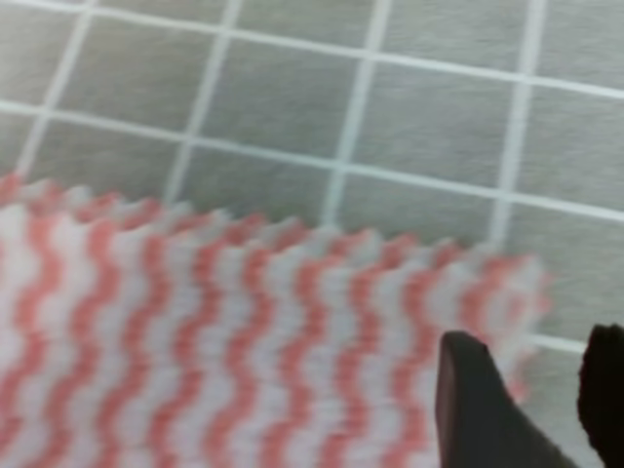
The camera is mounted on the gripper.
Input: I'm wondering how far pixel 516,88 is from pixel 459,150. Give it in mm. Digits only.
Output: 29
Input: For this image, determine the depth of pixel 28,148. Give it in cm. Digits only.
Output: 19
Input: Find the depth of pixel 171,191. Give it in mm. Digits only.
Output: 185
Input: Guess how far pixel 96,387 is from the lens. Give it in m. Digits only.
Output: 0.17
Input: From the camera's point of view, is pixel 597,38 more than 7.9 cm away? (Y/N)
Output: Y
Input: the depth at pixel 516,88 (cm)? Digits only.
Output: 19
